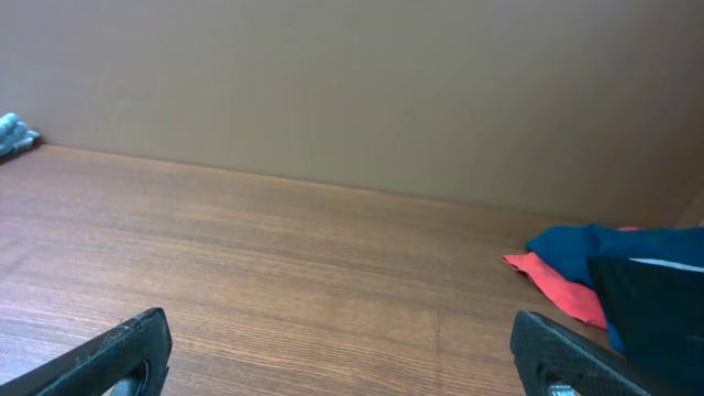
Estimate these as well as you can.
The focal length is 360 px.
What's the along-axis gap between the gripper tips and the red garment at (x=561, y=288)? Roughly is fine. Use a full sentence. The along-axis distance from the fingertips to the red garment at (x=561, y=288) works out to 27cm.
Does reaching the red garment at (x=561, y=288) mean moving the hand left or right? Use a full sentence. Measured against the claw, the red garment at (x=561, y=288) lies right.
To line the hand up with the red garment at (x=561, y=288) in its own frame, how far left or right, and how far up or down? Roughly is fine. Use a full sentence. In the gripper frame, pointing the fingers straight at the red garment at (x=561, y=288) calls for a shift of 25cm right and 20cm down.
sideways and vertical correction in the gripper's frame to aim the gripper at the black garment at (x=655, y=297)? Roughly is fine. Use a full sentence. To line the gripper up with the black garment at (x=655, y=297) in its own frame, it should move 31cm right and 17cm down.
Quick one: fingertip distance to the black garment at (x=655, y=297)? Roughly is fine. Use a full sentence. The Euclidean distance from the gripper fingertips to the black garment at (x=655, y=297) is 41cm.
